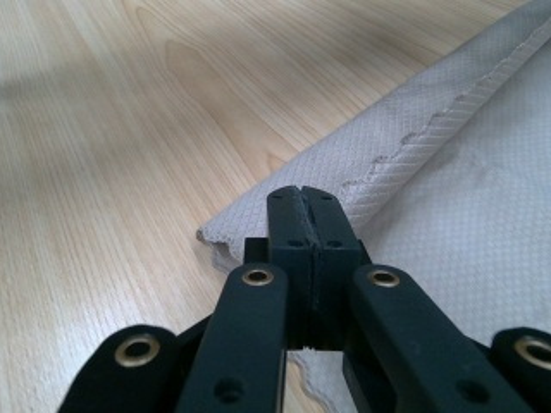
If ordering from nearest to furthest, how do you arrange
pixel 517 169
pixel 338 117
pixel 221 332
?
pixel 221 332
pixel 517 169
pixel 338 117

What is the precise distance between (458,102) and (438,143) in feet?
0.08

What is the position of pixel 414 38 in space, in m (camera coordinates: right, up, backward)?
(0.087, 0.106, -0.236)

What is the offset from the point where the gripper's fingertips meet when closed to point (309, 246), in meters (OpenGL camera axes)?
(0.001, 0.000, 0.032)

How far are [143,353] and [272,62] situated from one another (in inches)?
7.96

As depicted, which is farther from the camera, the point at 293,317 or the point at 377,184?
the point at 377,184

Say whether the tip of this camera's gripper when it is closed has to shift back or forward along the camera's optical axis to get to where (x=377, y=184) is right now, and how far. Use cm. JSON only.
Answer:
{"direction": "forward", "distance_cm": 4.3}

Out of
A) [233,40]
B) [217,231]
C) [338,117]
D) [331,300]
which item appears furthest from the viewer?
[233,40]

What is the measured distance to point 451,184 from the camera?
166mm

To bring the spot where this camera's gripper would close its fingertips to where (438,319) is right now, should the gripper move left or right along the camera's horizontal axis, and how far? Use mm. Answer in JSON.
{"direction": "right", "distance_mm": 21}

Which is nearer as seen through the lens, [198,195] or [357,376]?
[357,376]

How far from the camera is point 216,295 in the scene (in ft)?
0.46

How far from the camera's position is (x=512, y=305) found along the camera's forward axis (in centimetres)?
13.2

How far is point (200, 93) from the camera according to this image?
21.2cm

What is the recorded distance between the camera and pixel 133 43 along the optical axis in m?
0.25

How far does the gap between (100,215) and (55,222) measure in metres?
0.02

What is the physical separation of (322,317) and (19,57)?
0.27 meters

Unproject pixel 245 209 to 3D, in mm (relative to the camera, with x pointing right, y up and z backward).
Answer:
(-12, -1, -153)

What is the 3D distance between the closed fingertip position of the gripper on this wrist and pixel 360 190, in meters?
0.05

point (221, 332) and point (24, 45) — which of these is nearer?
point (221, 332)

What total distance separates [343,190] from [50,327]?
125mm

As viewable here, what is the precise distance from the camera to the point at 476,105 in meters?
0.18

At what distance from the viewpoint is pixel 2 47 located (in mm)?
252

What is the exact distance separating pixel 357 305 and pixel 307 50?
0.20 meters

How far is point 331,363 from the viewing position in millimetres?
110

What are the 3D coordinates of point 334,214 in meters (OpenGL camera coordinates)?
(0.015, -0.002, -0.094)

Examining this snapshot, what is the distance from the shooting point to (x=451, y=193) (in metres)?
0.16
